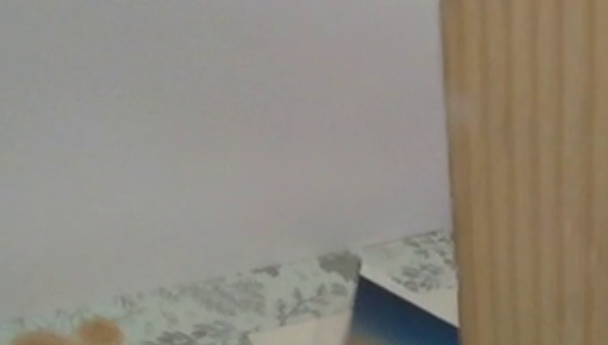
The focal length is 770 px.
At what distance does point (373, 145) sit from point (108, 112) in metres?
0.256

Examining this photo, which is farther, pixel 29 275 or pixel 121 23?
pixel 29 275

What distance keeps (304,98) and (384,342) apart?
25.1cm

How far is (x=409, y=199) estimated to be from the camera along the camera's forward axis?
2.503 ft

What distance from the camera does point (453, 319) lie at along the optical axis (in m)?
0.756

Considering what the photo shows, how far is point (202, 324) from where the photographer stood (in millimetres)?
595

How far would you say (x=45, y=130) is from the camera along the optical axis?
43.0cm

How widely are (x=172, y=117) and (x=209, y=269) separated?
183 mm

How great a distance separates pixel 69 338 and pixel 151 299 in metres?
0.072

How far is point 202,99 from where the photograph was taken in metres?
0.482

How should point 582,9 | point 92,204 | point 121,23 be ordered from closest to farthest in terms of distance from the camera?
point 582,9 → point 121,23 → point 92,204

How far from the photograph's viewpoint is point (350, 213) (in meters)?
0.713

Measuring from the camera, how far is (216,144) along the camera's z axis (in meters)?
0.521

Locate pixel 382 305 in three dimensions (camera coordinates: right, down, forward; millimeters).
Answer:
(75, 125, 720)

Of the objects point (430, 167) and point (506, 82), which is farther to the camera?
point (430, 167)

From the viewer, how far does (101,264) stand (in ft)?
1.780

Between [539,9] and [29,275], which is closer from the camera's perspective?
[539,9]

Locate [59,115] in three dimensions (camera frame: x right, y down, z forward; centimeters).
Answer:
(-12.0, -2.8, 42.8)

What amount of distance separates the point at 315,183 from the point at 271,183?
0.180 feet

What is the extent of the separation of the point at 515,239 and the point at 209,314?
565 mm

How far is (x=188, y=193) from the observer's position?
0.541 meters

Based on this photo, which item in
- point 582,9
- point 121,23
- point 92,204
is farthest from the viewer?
point 92,204

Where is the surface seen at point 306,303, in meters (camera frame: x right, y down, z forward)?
(0.005, 0.112, 0.669)
